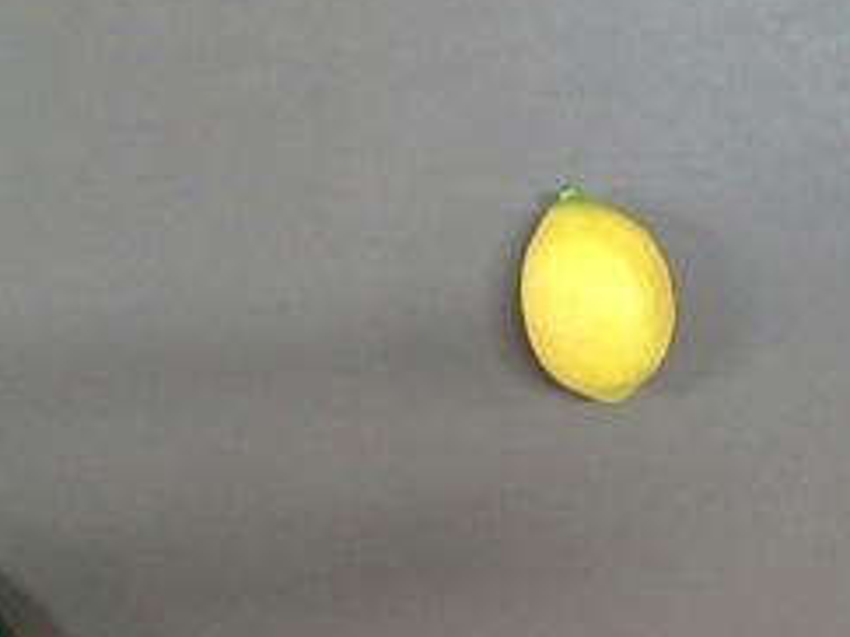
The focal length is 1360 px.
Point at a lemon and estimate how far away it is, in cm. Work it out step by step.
Position in the image: (592, 274)
Edge pixels: (558, 379), (636, 222)
Apparent span = sqrt((636 - 558)^2 + (379 - 222)^2) = 175 px
Physical span ≈ 7.4 cm
Depth = focal length * physical span / apparent span = 1360 * 7.4 / 175 = 57.5 cm
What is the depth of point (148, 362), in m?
0.61
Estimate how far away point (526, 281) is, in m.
0.57
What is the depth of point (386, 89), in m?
0.59
